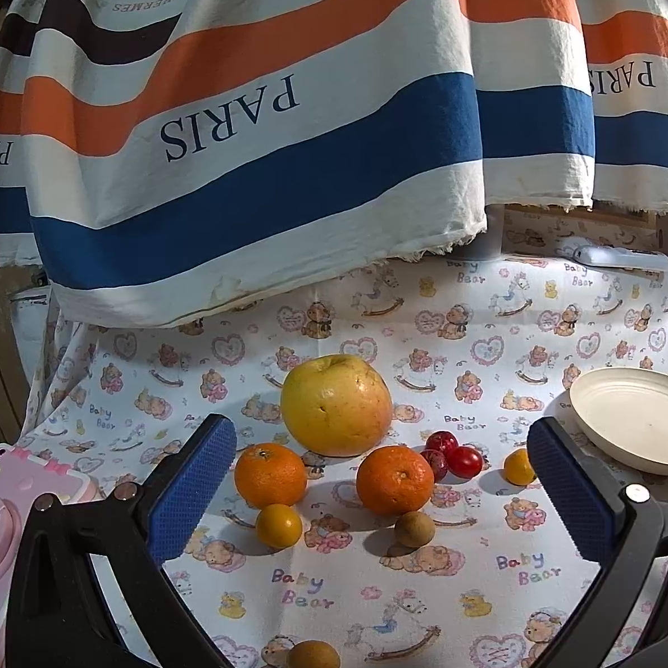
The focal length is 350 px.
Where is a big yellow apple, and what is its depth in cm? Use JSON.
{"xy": [335, 399], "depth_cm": 24.1}
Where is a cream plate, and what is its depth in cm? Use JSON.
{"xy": [628, 412], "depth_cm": 28.1}
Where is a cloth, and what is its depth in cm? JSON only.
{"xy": [201, 128], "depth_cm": 22.7}
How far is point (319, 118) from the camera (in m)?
0.228
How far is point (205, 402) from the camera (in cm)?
31.8
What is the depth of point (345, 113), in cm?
22.5
